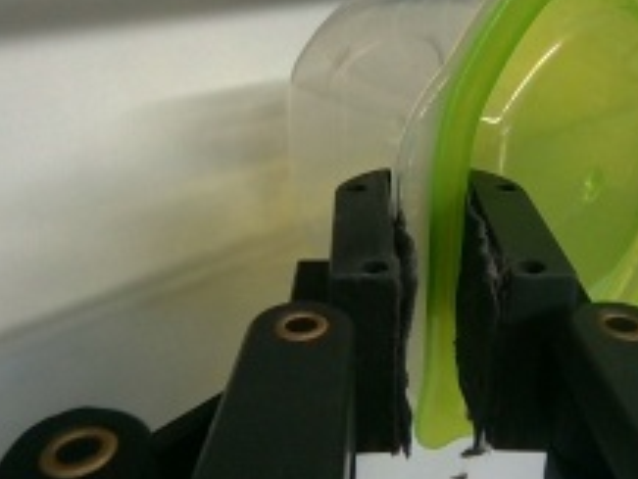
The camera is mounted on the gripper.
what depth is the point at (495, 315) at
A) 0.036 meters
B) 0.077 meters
B) 0.077 meters
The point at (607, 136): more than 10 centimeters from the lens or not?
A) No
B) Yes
B) Yes
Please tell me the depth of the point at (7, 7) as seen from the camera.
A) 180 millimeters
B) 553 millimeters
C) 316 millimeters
A) 180 millimeters
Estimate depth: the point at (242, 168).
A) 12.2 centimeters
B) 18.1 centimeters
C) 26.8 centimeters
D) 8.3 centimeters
B) 18.1 centimeters
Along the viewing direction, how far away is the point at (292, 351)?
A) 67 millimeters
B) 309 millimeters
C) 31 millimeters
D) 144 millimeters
A) 67 millimeters
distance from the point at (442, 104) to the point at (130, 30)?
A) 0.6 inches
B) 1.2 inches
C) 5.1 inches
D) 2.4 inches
C) 5.1 inches
